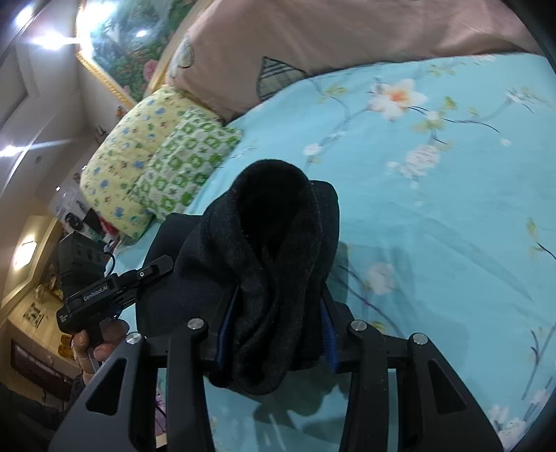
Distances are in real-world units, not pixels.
Tell me the distance between the point at [214, 189] and the point at [264, 100]. Use a full sentence. The segment joining the point at [214, 189] and the point at [264, 100] has a length of 31 centimetres.
What's the camera depth reading for the point at [222, 69]? Use a full sentence. Measured from the camera, the point at [222, 69] is 47 centimetres away.
Could you figure out which of the point at [264, 100] and the point at [413, 204] is farther away? Use a full sentence. Between the point at [264, 100] and the point at [413, 204], the greater distance from the camera belongs to the point at [264, 100].
Who's farther from the camera here, the point at [145, 233] or the point at [259, 96]? Use a full sentence. Measured from the camera, the farther of the point at [145, 233] and the point at [259, 96] is the point at [145, 233].
Check: the point at [214, 189] nearer than 22 centimetres to camera? (Y/N) N
How far away does the point at [139, 151] sit from the point where this was shot? Use a full sentence. The point at [139, 151] sits 58 centimetres from the camera.
How far apart, point to point, are the point at [259, 96] and the point at [413, 204]? Use a full sentence. From the point at [259, 96] to the point at [413, 204] it is 54 centimetres.
